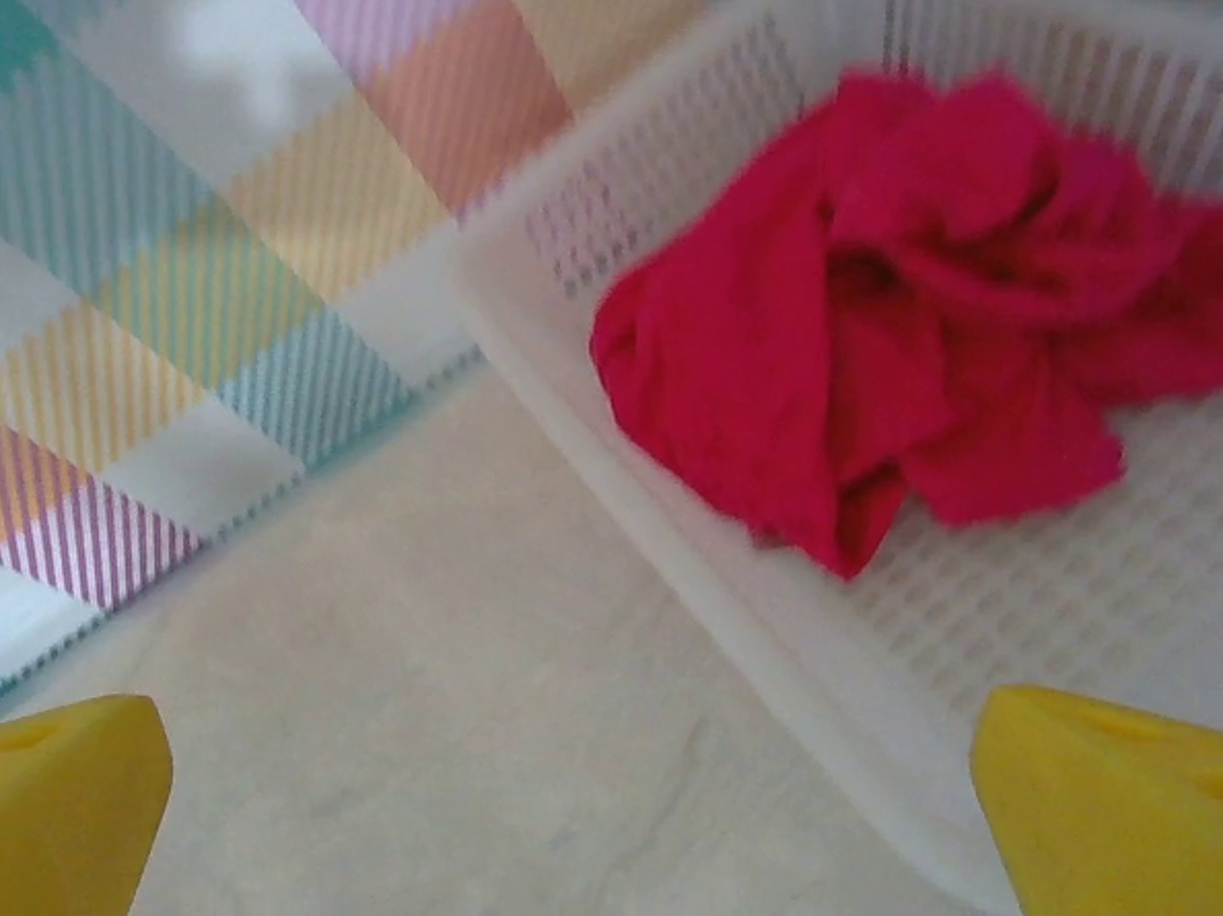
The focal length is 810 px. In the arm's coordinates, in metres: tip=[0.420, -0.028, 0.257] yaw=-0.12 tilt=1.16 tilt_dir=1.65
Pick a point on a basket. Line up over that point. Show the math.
Basket: pixel (1092, 600)
Going straight down, the gripper lands: below the image
Error right in the image ≈ 0.101 m
Error up in the image ≈ 0.096 m
Image right, in the arm's axes = (cos(yaw), sin(yaw)) = (cos(-0.12), sin(-0.12)) = (0.993, -0.120)
Image up, in the arm's axes = (-sin(yaw), cos(yaw)) = (0.120, 0.993)
Move = error right × image right + error up × image up = 0.101 × (0.993, -0.120) + 0.096 × (0.120, 0.993) = (0.112, 0.083) m
New position = tip + move = (0.420, -0.028) + (0.112, 0.083) = (0.532, 0.055) m
Length of the move = √(0.112² + 0.083²) = 0.139 m
Lined up before the move (within 0.02 m)? 0.139 ≥ 0.02, so no
